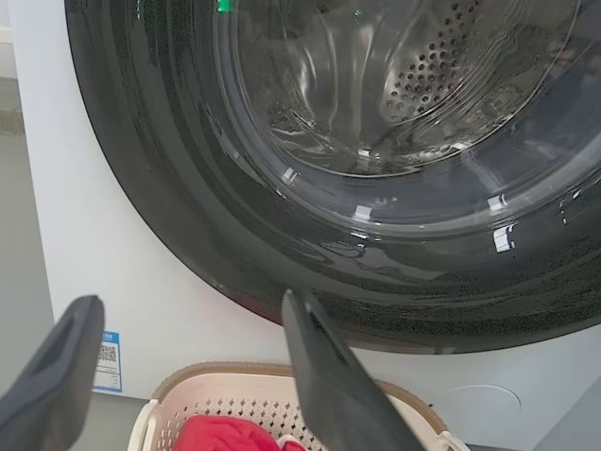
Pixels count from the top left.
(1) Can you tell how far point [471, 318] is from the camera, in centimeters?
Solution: 40.1 cm.
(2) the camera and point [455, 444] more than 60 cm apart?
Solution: nope
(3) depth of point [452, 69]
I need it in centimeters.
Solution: Close to 37.1 cm.
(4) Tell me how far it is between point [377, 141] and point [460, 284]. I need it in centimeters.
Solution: I get 12.8 cm.
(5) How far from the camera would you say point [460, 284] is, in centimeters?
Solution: Roughly 39.1 cm from the viewpoint.
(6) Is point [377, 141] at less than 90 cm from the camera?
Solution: yep
